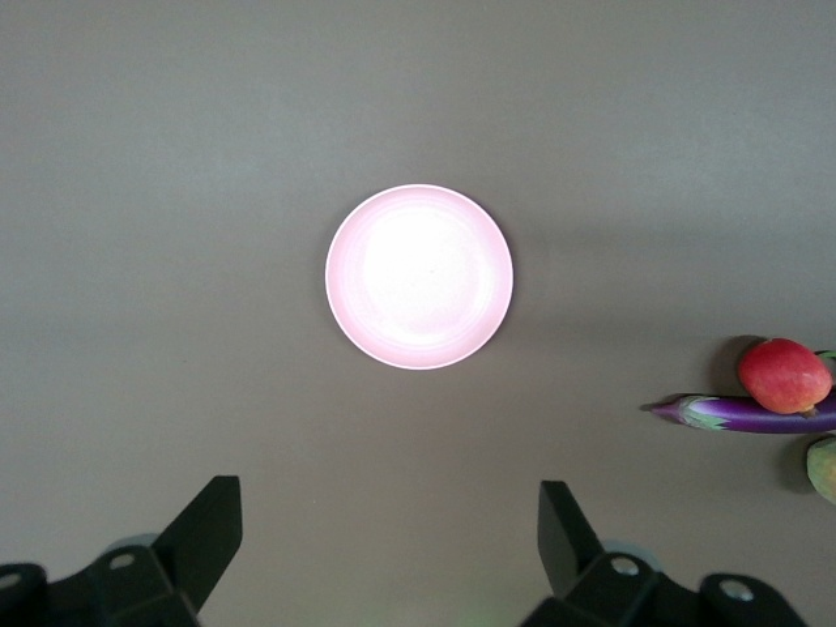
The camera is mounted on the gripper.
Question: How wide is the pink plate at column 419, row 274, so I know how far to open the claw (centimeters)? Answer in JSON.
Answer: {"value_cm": 20.6}

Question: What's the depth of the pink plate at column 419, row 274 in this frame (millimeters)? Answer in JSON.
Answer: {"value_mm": 559}

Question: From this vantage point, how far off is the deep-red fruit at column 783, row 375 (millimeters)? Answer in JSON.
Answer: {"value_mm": 511}

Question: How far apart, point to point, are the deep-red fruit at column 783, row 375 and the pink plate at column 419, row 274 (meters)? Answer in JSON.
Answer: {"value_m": 0.388}

